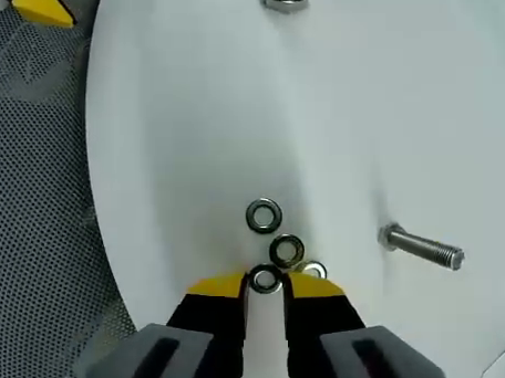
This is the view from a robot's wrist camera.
> Would the robot find the washer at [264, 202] too wide for its fingers, which open to 30 millimetres? (Y/N)
N
> which way does the bolt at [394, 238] need to move to get to the washer? left or right?
left
